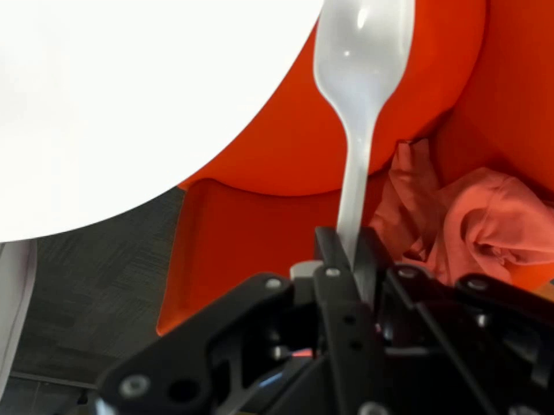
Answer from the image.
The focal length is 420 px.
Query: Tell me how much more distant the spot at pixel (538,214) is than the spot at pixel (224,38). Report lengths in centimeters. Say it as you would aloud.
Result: Thirty-two centimetres
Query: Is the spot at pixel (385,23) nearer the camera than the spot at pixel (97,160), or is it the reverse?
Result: The spot at pixel (385,23)
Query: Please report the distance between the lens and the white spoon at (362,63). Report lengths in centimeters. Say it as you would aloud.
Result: Eighteen centimetres
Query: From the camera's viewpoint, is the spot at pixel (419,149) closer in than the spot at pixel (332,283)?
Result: No
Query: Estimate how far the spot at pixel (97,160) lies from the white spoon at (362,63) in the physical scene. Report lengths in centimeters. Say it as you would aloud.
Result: Forty-one centimetres
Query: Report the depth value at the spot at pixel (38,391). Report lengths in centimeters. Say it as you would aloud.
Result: Two hundred seventy-seven centimetres
